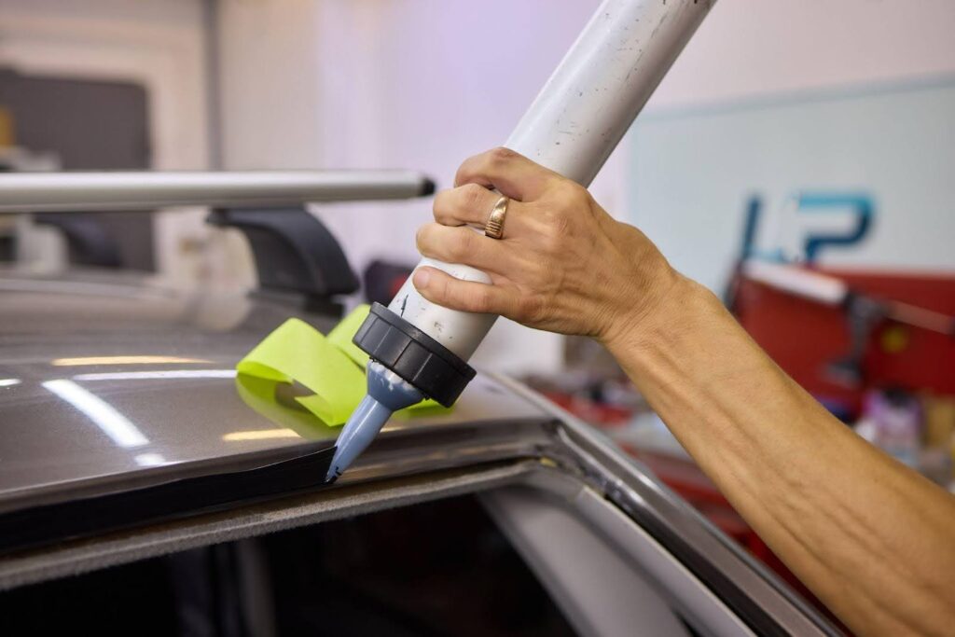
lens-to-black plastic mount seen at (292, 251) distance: 0.637 m
